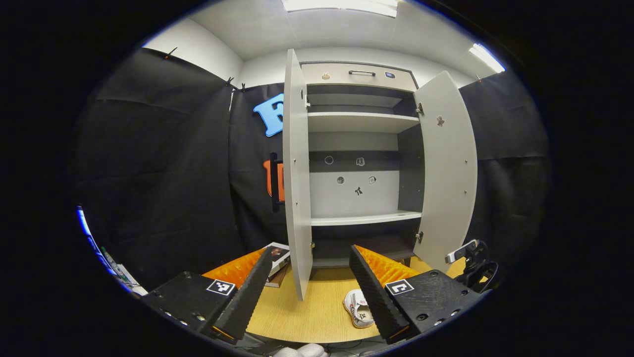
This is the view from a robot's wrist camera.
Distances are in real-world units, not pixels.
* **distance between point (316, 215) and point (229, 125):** 86.9 centimetres
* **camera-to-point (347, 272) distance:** 61.3 centimetres
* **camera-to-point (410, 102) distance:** 55.8 centimetres
